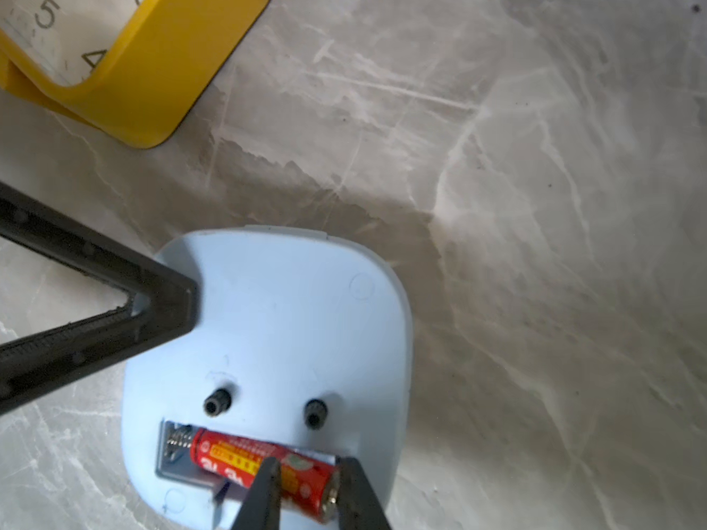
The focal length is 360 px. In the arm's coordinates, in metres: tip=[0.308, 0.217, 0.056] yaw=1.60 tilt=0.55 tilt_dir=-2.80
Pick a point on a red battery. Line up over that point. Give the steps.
Red battery: pixel (225, 454)
Where the gripper would land: (309, 478)
Error right in the image ≈ -0.026 m
Error up in the image ≈ 0.003 m
Image right, in the arm's axes = (cos(yaw), sin(yaw)) = (cos(1.60), sin(1.60)) = (-0.029, 1.000)
Image up, in the arm's axes = (-sin(yaw), cos(yaw)) = (-1.000, -0.029)
Move = error right × image right + error up × image up = -0.026 × (-0.029, 1.000) + 0.003 × (-1.000, -0.029) = (-0.002, -0.026) m
Goal = tip + move = (0.308, 0.217) + (-0.002, -0.026) = (0.306, 0.191) m
Distance to move = √((-0.002)² + (-0.026)²) = 0.026 m
Lined up before moving (within 0.02 m)? 0.026 ≥ 0.02, so no
